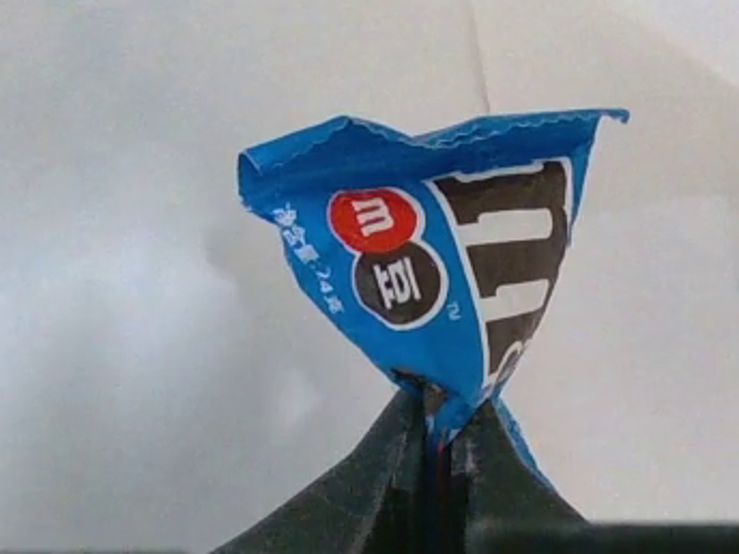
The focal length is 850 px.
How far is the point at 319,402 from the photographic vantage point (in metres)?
0.194

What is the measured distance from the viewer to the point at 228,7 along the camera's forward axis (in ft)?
0.603

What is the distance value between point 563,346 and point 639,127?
0.081 m

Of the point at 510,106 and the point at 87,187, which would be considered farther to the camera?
the point at 510,106

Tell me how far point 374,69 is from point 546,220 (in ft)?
0.307

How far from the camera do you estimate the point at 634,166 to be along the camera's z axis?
27.2cm

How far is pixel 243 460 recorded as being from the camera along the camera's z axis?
18.1cm

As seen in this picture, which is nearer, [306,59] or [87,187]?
[87,187]

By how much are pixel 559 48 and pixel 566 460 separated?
0.409 feet

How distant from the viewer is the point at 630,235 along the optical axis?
0.272 m

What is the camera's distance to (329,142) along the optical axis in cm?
11.5

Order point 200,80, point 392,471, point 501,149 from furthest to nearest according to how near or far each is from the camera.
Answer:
point 200,80
point 501,149
point 392,471

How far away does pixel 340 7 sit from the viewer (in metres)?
0.202

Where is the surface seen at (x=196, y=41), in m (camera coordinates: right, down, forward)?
(-0.034, -0.048, 0.179)

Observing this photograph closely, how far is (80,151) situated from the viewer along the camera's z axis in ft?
0.537

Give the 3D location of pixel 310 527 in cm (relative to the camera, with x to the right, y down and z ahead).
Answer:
(-0.6, 2.6, 8.7)

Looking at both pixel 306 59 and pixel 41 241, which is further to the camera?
pixel 306 59

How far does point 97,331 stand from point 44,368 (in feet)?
0.037

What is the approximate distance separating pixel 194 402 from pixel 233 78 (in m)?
0.068

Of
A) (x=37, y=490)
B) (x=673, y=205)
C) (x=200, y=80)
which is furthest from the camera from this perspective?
(x=673, y=205)

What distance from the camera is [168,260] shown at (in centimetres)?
17.3

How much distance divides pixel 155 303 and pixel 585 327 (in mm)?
139

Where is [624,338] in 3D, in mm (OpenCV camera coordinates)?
(84, 20, 269)
